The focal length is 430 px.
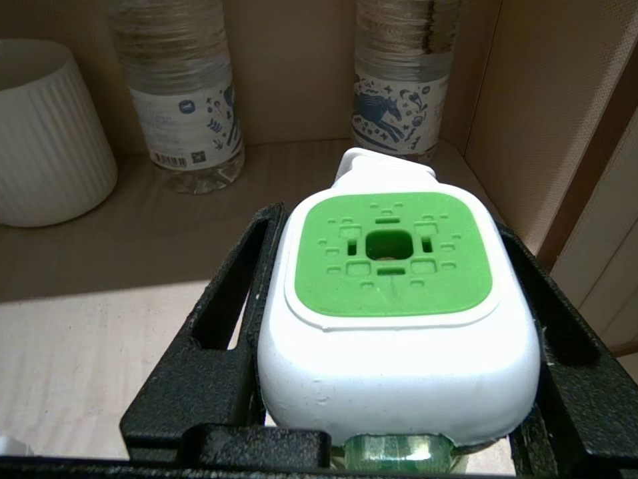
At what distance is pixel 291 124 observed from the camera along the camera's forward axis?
372 mm

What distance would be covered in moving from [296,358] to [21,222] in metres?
0.31

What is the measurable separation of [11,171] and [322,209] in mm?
274

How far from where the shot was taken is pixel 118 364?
0.22 metres

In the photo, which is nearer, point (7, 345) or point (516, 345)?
point (516, 345)

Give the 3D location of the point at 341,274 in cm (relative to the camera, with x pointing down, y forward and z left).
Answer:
(0.6, 7.4, -0.4)

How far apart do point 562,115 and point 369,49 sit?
132 mm

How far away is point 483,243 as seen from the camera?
0.08 metres

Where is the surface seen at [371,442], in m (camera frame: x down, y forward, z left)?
(0.031, 0.065, -0.008)

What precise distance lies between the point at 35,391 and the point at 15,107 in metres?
0.16

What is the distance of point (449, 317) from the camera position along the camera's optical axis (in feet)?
0.22

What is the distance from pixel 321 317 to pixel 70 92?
28.1 cm

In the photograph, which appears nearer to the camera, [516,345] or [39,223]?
[516,345]

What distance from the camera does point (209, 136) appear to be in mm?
303

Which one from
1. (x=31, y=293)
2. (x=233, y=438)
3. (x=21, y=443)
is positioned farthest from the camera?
(x=31, y=293)

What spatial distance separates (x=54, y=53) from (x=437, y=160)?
0.29m

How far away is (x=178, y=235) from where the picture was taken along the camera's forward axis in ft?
0.98

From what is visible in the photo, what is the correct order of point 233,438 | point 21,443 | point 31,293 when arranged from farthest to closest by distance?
point 31,293 > point 21,443 > point 233,438

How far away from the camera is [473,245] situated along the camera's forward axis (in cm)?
7.7

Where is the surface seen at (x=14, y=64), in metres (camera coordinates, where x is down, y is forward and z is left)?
(-0.121, 0.308, 0.210)

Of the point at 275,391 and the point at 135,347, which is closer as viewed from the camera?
the point at 275,391

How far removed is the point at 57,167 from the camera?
28.8 cm

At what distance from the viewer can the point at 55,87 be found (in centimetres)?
26.7
